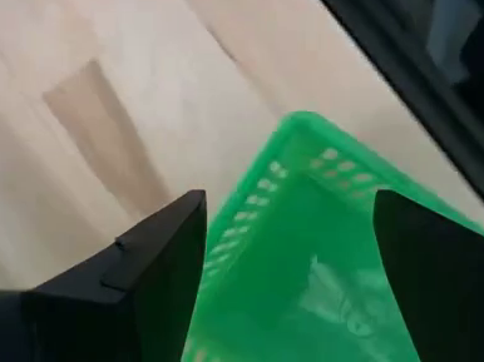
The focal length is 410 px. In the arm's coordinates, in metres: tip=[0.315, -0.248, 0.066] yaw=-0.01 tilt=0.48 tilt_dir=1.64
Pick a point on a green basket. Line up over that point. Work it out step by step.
Green basket: pixel (314, 249)
Going straight down, the gripper lands at: (289, 203)
Gap right in the picture: about 0.011 m
Gap up in the picture: about -0.021 m
Picture right, in the arm's axes = (cos(yaw), sin(yaw)) = (cos(-0.01), sin(-0.01)) = (1.000, -0.010)
Picture up, in the arm's axes = (-sin(yaw), cos(yaw)) = (0.010, 1.000)
Move = gap right * picture right + gap up * picture up = 0.011 * (1.000, -0.010) + (-0.021) * (0.010, 1.000) = (0.011, -0.021) m
Target = tip + move = (0.315, -0.248) + (0.011, -0.021) = (0.326, -0.269) m
Length of the move = sqrt(0.011^2 + (-0.021)^2) = 0.024 m
Lined up before the move (within 0.02 m)? 0.024 >= 0.02, so no
